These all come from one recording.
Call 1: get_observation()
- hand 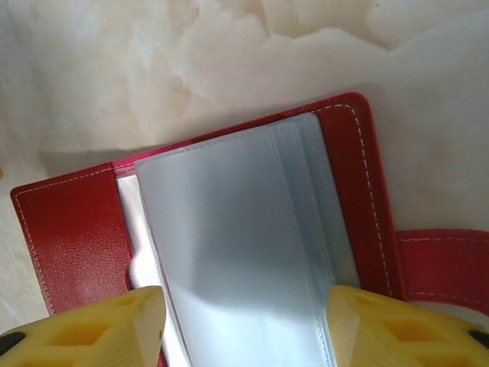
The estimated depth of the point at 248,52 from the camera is 9.4 centimetres.
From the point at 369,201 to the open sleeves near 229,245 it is 4.6 centimetres.
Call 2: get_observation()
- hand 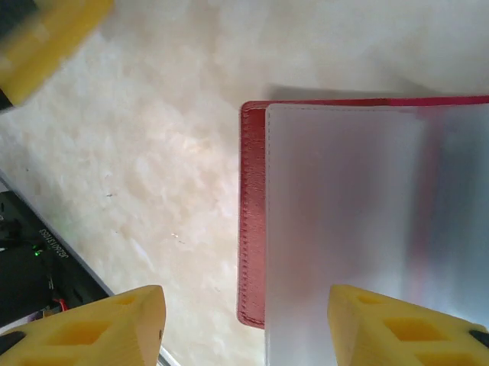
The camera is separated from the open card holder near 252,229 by 14.9 centimetres.
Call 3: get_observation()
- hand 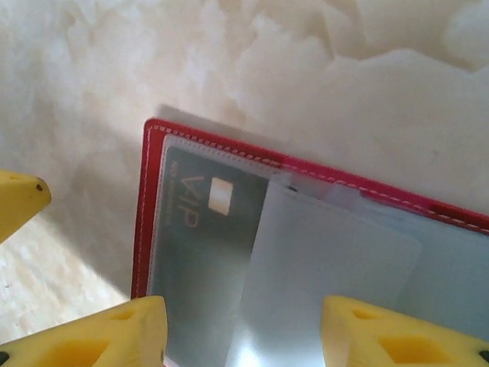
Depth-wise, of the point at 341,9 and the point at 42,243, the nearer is the point at 341,9.
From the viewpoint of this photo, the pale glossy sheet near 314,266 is 9.6 centimetres away.
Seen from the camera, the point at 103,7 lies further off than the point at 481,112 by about 7.0 centimetres.
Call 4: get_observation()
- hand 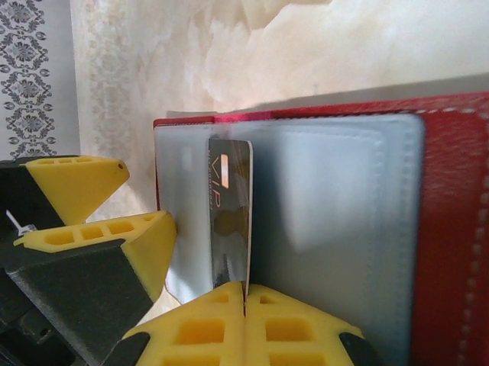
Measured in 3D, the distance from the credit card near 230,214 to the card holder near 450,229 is 6.6 centimetres.
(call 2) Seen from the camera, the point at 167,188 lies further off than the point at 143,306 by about 10.9 centimetres.
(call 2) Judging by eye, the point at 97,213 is 23.4 centimetres from the camera.
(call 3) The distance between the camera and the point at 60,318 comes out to 21.4 centimetres.
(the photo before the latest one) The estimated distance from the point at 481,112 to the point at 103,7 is 14.8 centimetres.
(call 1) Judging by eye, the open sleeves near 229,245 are 10.0 centimetres from the camera.
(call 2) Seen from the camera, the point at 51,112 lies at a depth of 24.6 centimetres.
